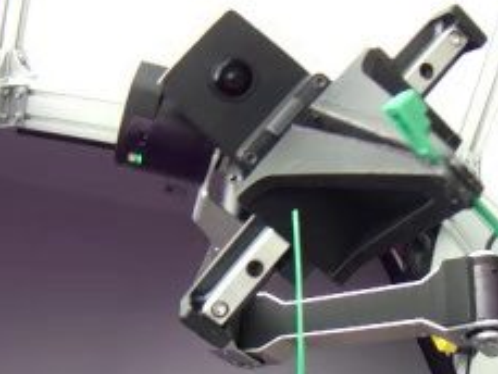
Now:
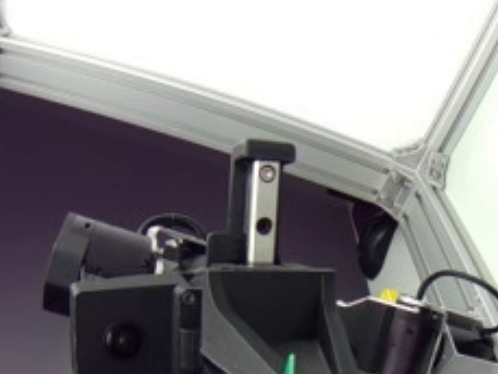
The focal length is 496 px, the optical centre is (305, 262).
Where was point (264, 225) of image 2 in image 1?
moved
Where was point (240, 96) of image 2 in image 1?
hidden
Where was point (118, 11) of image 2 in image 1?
[145, 46]
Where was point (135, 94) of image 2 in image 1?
hidden
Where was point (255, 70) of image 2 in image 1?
hidden
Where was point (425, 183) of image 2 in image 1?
hidden
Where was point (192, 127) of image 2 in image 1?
hidden
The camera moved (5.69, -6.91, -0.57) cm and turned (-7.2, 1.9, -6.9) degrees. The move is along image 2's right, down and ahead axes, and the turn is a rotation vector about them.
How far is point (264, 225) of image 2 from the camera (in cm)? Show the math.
Same point in image 1: it moved, so can't triangulate
Estimated depth ≈ 18.7 cm
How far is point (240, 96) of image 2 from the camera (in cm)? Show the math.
Same point in image 1: hidden, so can't triangulate
Estimated depth ≈ 71.6 cm
